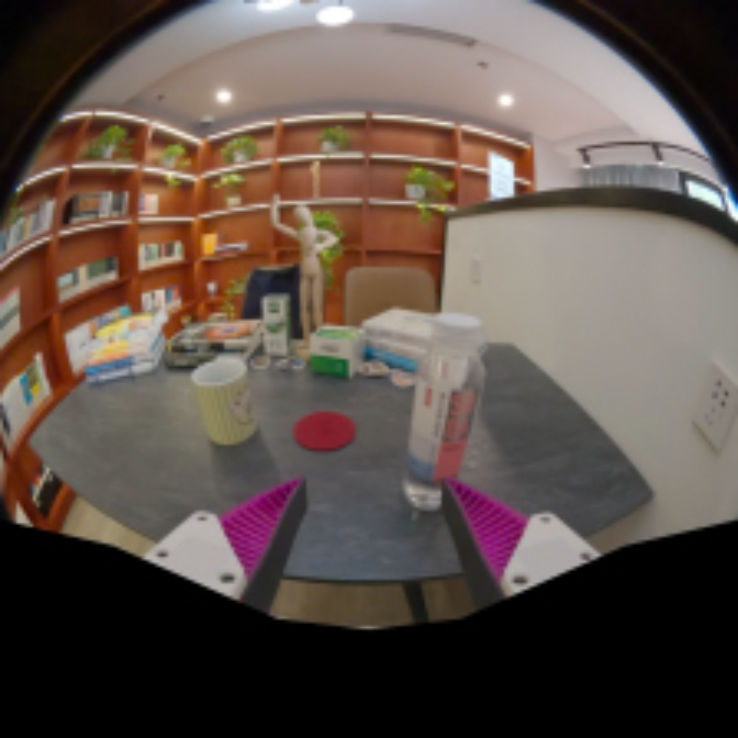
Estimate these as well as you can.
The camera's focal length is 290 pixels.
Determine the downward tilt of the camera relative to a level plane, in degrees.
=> 26 deg
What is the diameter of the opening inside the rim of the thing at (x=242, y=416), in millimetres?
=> 72 mm
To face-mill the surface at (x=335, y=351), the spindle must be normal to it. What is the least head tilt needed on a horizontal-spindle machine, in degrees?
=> 2 deg
